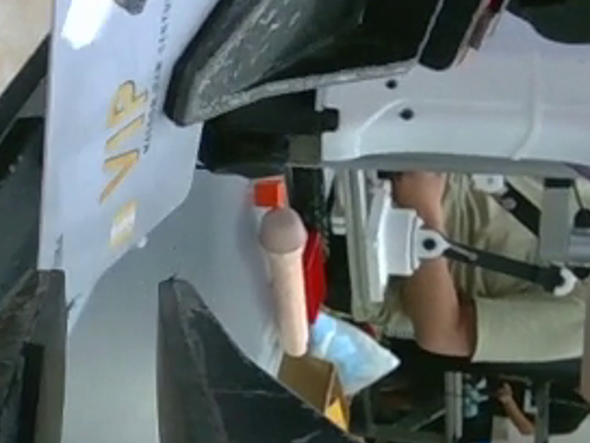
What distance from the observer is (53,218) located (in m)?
0.16

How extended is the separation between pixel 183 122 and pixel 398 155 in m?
0.40

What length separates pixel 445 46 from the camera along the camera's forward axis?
0.764ft

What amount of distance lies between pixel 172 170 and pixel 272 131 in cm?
34.9

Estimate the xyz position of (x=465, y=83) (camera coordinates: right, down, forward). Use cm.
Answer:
(9.2, -7.8, 55.2)

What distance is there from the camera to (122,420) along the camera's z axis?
26.57 inches

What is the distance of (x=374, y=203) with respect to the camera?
1615 mm

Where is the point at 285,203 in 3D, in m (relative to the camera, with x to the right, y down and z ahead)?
(-0.015, -0.021, 1.038)

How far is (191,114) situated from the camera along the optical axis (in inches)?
7.11

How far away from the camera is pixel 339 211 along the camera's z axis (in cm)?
158.6

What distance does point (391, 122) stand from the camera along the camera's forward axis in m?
0.55

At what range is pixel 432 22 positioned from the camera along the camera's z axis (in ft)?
0.75

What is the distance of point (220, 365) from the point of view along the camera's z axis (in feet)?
0.35

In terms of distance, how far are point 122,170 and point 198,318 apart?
0.06 metres

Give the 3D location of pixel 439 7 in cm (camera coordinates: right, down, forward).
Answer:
(3.2, -5.0, 22.7)
